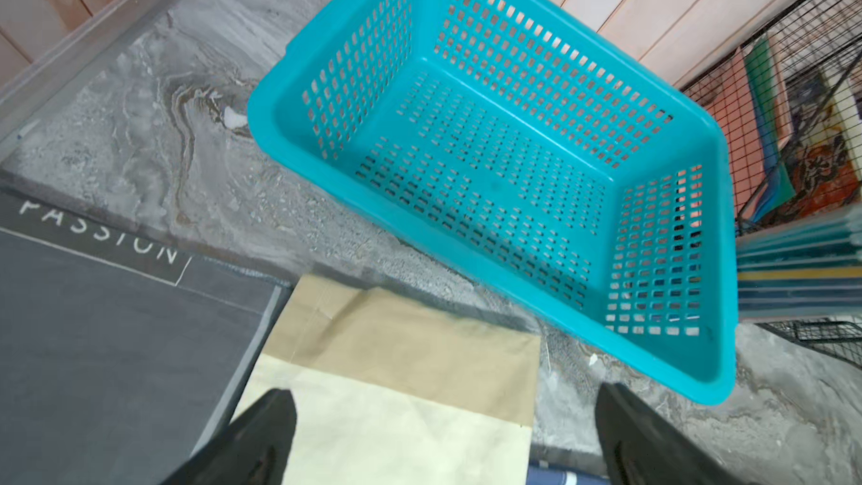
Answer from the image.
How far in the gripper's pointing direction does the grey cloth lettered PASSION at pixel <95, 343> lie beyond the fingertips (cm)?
around 7.8 cm
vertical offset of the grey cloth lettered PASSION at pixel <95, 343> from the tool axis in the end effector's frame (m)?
0.066 m down
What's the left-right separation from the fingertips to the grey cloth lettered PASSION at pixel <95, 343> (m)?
0.214 m to the left
